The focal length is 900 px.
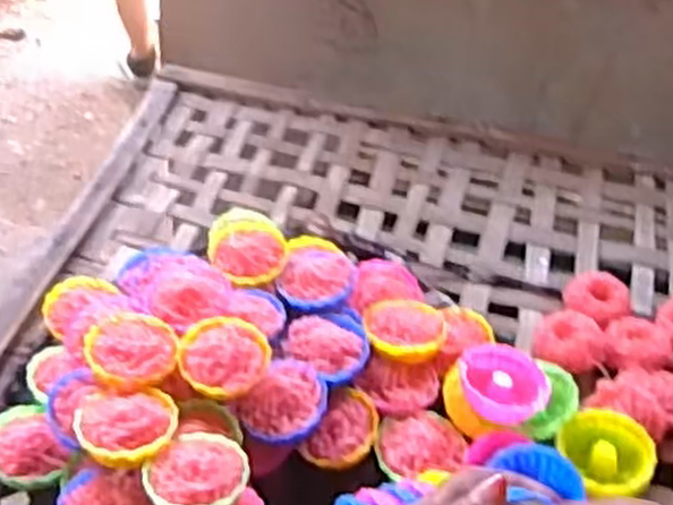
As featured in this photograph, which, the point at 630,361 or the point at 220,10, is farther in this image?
the point at 220,10

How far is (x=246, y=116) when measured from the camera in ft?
3.065

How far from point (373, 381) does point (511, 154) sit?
0.350m

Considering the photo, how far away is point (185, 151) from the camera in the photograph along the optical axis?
88.0cm

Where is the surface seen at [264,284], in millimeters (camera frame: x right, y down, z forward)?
(-56, 25, 696)

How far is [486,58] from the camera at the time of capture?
42.20 inches

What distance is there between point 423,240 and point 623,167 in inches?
9.30

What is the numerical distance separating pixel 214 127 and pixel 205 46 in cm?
27.7

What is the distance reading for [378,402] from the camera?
2.114 ft

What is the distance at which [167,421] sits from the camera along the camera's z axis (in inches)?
21.91

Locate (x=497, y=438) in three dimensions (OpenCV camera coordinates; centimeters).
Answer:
(10.7, 12.4, 60.6)

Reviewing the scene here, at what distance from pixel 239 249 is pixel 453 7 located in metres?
0.488

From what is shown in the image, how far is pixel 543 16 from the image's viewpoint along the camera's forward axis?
1017 mm

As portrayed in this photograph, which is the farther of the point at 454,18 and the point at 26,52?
the point at 26,52

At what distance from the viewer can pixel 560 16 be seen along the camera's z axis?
100.8cm

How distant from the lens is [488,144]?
0.919m

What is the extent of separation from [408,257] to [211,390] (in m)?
0.268

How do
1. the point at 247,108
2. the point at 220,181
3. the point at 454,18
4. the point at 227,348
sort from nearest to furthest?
the point at 227,348
the point at 220,181
the point at 247,108
the point at 454,18

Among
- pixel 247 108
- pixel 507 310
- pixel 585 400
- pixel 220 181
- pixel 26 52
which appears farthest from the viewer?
pixel 26 52

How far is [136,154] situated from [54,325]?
242 mm

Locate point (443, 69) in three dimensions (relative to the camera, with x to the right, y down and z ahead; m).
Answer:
(0.130, -0.223, 1.096)

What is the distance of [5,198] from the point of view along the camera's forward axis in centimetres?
179.6
